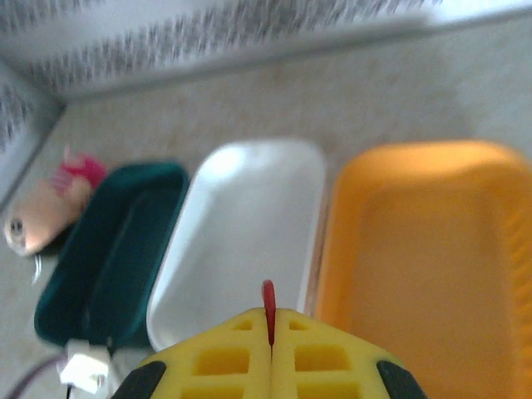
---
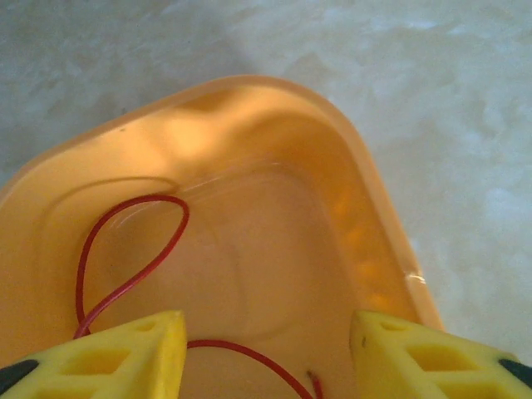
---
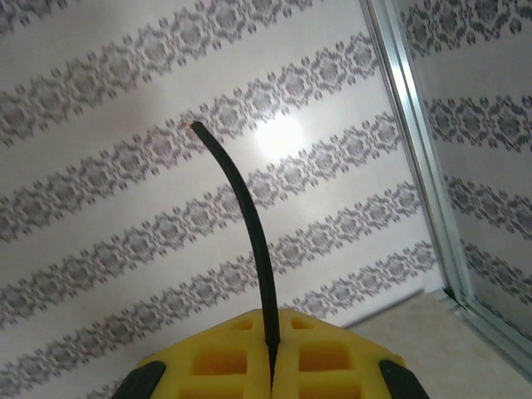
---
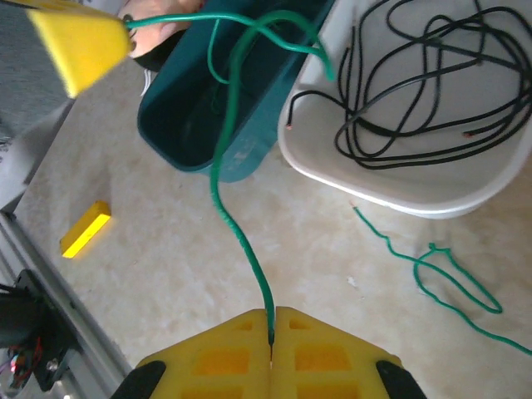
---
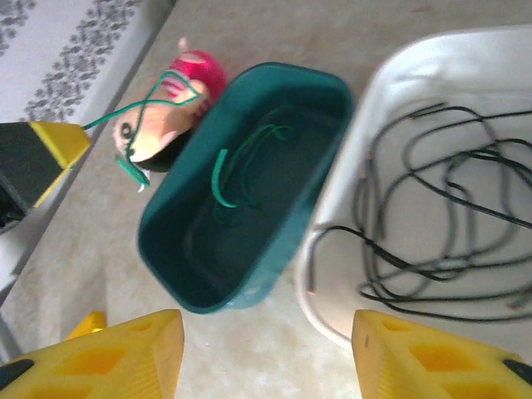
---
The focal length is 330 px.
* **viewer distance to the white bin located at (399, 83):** 27.6 cm
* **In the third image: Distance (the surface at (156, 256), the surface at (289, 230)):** 24.3 cm
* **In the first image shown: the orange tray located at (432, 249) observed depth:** 31.5 cm
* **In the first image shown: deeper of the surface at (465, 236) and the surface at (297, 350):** The surface at (465, 236)
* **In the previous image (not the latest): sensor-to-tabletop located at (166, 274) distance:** 36.0 cm
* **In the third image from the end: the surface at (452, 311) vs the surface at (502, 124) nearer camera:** The surface at (502, 124)
